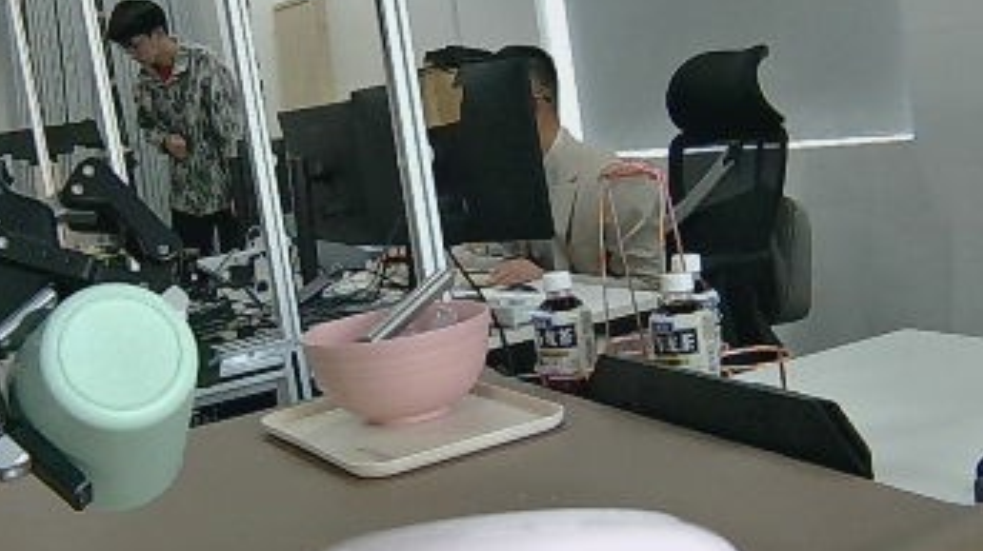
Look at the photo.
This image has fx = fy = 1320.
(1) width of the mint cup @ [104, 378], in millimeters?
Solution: Maybe 64 mm.
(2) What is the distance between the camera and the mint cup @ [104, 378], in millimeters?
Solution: Close to 487 mm.
